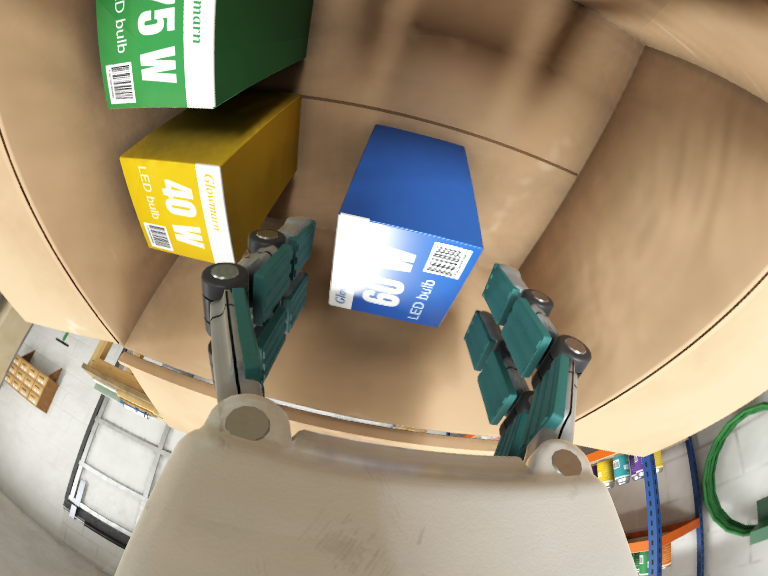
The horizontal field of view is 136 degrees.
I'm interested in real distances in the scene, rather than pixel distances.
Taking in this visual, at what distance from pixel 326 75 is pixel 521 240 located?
20.2cm

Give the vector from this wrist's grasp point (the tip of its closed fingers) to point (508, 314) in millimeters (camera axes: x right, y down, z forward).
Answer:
(49, 7, -14)

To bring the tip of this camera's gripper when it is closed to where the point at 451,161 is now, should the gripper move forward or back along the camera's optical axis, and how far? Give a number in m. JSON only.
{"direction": "forward", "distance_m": 0.035}

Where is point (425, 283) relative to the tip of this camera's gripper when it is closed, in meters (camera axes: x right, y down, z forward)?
(0.014, -0.006, 0.006)

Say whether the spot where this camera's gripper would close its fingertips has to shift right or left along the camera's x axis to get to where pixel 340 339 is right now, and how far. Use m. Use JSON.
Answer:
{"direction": "left", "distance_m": 0.035}

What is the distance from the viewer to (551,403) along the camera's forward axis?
7.2 centimetres

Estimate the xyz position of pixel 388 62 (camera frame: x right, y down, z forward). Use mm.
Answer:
(3, -141, 168)

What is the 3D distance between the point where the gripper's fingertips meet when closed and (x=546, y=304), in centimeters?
6.7

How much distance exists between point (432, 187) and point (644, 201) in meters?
0.122

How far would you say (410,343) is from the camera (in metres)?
0.222

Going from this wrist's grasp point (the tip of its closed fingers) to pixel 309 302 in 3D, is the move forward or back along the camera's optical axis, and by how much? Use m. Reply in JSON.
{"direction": "forward", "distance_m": 0.078}

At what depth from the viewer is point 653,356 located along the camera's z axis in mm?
114

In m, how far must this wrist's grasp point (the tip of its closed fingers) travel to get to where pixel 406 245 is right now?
0.025

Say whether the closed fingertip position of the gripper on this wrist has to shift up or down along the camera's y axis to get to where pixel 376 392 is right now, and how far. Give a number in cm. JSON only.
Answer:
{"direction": "down", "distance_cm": 6.1}

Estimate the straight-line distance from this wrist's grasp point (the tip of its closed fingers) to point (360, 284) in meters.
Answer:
0.022

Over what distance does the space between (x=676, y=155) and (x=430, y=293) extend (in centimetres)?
15.5

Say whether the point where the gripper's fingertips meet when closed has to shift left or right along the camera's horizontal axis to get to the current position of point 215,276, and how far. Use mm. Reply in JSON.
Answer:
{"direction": "left", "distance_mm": 54}

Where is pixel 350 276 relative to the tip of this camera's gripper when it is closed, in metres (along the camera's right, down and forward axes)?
(-0.022, -0.010, 0.009)

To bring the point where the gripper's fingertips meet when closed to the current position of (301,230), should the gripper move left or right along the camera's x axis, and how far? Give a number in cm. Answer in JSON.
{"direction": "left", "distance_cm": 4.0}

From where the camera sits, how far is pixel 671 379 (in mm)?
113
